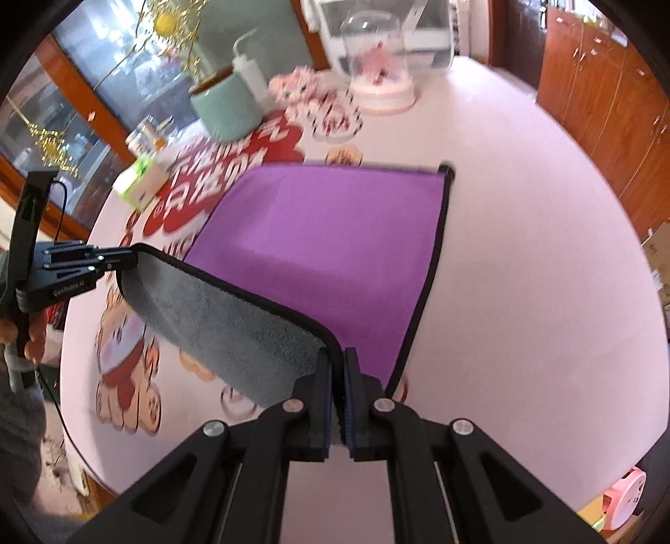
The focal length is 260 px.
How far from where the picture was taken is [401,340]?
0.20m

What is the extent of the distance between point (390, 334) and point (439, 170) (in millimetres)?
196

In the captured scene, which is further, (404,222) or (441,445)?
(404,222)

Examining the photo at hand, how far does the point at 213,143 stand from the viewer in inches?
16.69

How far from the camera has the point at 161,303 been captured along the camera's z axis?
20.5 cm

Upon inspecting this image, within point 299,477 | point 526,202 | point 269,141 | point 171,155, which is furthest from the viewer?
point 171,155

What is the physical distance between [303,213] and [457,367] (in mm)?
219

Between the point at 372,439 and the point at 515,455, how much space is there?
185mm

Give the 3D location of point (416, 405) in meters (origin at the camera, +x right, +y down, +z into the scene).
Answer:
(0.064, 0.093, 0.181)

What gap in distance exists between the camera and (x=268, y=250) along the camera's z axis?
0.874 ft

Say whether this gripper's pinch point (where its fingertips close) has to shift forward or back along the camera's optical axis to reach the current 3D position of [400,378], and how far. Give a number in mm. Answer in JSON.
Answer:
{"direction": "forward", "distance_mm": 62}

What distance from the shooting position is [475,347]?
7.30 inches

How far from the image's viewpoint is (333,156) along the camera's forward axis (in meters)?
0.31

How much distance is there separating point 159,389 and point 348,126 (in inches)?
17.59

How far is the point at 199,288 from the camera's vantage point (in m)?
0.18

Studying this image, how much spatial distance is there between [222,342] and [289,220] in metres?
0.16

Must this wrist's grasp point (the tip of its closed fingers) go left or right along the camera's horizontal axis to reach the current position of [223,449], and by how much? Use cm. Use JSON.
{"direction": "left", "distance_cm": 3.2}

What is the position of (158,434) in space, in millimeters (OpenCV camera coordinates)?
(-215, 178, 217)

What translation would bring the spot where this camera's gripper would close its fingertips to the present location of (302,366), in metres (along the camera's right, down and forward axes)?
(-0.019, 0.006, 0.004)

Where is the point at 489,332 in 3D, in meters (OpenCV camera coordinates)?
(0.131, 0.037, 0.186)

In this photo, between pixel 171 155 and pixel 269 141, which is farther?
pixel 171 155

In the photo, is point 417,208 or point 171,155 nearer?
point 417,208

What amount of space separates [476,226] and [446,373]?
5.79 inches

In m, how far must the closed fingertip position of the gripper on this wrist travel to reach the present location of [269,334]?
0.04

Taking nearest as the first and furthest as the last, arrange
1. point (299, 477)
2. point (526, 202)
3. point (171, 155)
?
point (299, 477)
point (526, 202)
point (171, 155)

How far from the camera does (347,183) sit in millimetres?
277

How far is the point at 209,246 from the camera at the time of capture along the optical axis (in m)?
0.29
